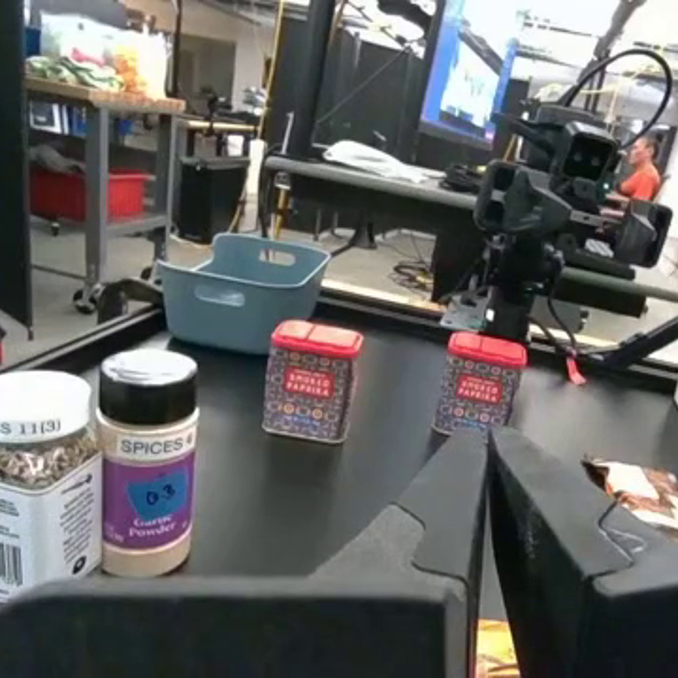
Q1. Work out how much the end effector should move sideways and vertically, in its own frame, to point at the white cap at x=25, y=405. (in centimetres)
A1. left 17.6, down 5.3

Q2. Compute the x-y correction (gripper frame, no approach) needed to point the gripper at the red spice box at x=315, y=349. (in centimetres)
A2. left 9.6, down 10.1

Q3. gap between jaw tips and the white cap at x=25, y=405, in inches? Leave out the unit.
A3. 8.8

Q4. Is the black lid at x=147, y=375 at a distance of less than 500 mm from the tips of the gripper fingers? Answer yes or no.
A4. yes

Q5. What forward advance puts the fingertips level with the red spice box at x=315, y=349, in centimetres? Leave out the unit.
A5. 32.4

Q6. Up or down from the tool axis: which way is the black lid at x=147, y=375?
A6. down

